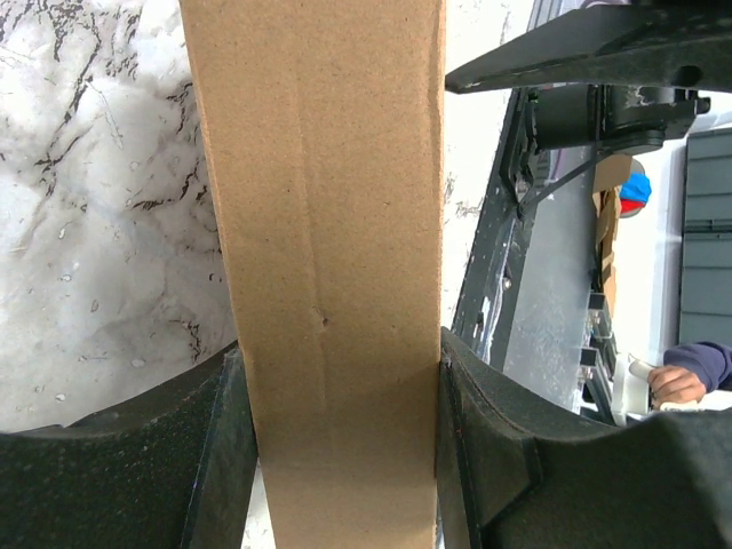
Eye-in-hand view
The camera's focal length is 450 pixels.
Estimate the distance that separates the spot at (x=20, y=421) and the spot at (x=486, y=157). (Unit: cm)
36.7 cm.
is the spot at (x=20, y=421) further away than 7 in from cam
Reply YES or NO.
NO.
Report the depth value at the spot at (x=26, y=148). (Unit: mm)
121 mm.
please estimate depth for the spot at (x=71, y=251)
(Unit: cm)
13.1 cm.
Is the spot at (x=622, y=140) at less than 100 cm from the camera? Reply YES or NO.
YES.
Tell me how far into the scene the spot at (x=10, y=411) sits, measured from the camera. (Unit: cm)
12.1 cm.
